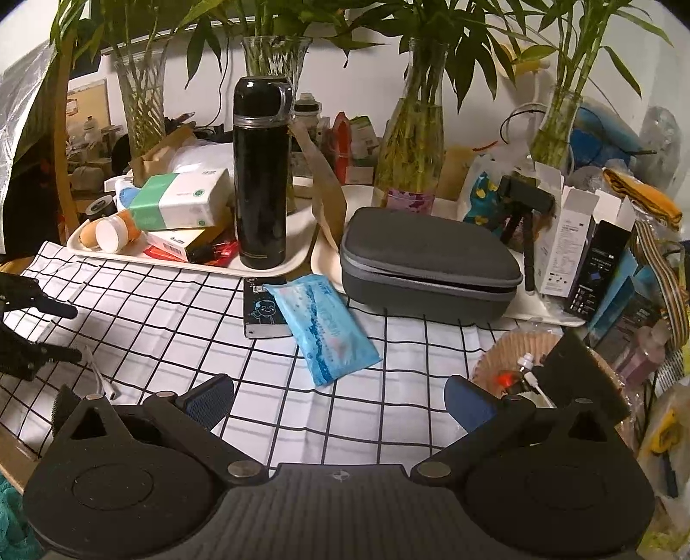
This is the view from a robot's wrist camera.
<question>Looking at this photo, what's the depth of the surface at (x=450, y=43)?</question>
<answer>33.6 cm.</answer>
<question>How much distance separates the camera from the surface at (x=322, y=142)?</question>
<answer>75.8 cm.</answer>
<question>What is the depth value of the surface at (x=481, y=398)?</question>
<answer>9.8 cm.</answer>
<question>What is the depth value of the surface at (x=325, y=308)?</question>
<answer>34.4 cm.</answer>
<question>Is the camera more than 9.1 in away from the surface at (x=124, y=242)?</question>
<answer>Yes.</answer>
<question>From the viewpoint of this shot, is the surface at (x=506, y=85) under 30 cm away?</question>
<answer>No.</answer>
